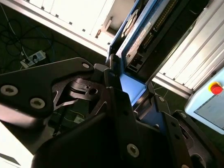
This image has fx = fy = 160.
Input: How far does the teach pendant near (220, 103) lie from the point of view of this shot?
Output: That's 52.5 centimetres.
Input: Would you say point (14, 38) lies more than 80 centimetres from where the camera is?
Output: Yes
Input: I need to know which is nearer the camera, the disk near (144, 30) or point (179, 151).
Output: point (179, 151)
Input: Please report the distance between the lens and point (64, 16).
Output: About 43.4 centimetres from the camera.
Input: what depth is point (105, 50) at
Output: Close to 48.3 centimetres.
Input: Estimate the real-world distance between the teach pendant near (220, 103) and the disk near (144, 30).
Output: It comes to 52.6 centimetres.
